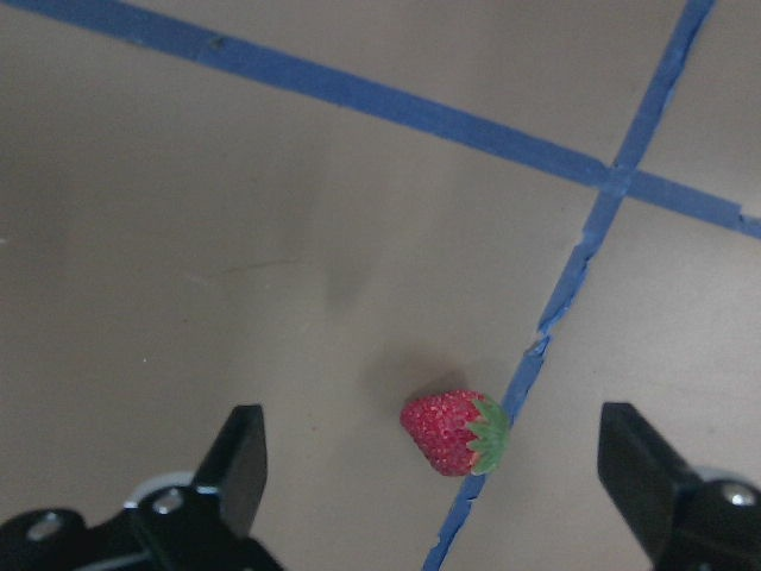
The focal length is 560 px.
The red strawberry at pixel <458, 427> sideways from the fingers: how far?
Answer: right: 12 mm
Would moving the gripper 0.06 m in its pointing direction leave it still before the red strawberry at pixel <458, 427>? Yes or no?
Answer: no
